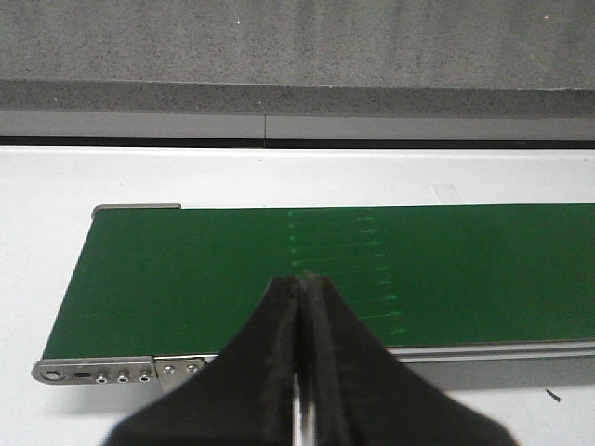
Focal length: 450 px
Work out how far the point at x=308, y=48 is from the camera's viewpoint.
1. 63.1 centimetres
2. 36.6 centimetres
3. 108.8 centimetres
1. 63.1 centimetres
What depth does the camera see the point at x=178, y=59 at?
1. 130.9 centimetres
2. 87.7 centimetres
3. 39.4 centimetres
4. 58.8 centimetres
4. 58.8 centimetres
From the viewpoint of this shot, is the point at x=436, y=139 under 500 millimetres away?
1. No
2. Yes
1. No
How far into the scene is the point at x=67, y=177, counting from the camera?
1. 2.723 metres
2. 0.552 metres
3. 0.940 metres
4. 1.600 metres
2. 0.552 metres
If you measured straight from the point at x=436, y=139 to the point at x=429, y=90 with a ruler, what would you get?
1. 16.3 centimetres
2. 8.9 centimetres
2. 8.9 centimetres
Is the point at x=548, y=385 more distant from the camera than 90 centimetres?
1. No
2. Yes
1. No
